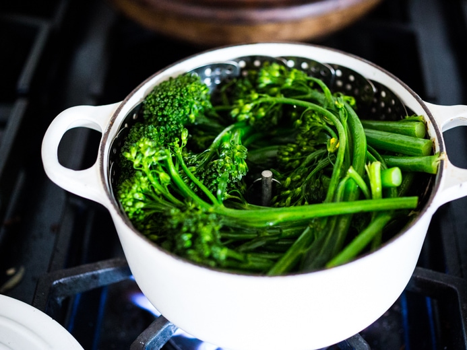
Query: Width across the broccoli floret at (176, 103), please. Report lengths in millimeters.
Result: 35 mm
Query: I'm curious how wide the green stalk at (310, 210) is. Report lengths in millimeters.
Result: 9 mm
